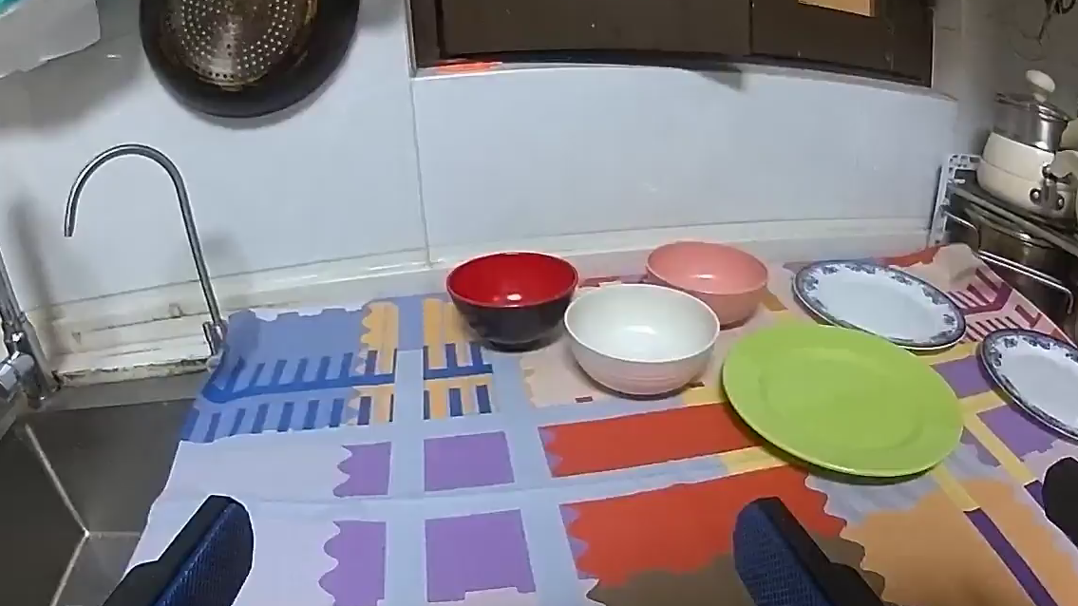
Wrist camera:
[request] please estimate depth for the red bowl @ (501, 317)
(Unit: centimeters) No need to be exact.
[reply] approximately 49 centimetres
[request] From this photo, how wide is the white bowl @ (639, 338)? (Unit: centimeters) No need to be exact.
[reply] approximately 12 centimetres
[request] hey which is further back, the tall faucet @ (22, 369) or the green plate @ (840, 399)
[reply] the tall faucet
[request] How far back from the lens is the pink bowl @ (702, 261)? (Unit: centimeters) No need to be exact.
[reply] approximately 60 centimetres
